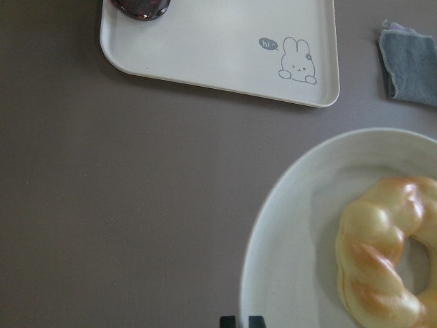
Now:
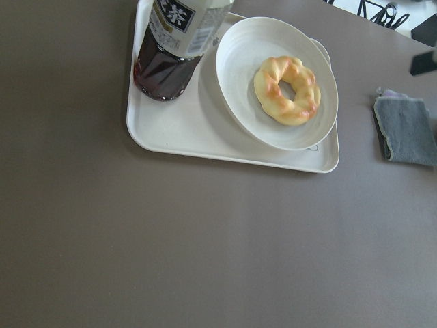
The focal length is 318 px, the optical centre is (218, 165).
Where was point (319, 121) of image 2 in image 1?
[318, 54]
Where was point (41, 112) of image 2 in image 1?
[4, 26]
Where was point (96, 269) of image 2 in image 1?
[71, 198]
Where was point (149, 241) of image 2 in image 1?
[130, 171]
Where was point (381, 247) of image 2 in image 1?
hidden
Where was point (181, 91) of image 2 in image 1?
[164, 9]
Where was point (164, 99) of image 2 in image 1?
[145, 18]
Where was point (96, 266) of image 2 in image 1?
[70, 194]
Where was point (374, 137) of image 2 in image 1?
[378, 73]
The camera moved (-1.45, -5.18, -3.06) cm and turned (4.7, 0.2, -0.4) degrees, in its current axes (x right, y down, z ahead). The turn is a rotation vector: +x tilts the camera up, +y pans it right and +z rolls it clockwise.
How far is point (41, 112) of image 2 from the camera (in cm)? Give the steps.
Same point in image 1: (4, 26)
Lens distortion: small
With the camera's turn undone = (4, 26) rotated by (-4.7, -0.2, 0.4) degrees = (10, 54)
Parallax in y = 54 − 112 = -58 px
Pixels from centre = 54 − 165 = -111 px
Depth = (focal length × move down − pixels from centre × move ahead) / parallax = (318 × (-5.18) − (-111) × (-3.06)) / (-58) = (-1647.24 − 339.66) / (-58) = -1986.9 / (-58) = 34.3 cm
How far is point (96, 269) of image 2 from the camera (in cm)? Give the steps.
Same point in image 1: (71, 198)
Lens distortion: small
With the camera's turn undone = (71, 198) rotated by (-4.7, -0.2, 0.4) degrees = (68, 224)
Parallax in y = 224 − 269 = -45 px
Pixels from centre = 224 − 165 = 59 px
Depth = (focal length × move down − pixels from centre × move ahead) / parallax = (318 × (-5.18) − 59 × (-3.06)) / (-45) = (-1647.24 − (-180.54)) / (-45) = -1466.7 / (-45) = 32.6 cm
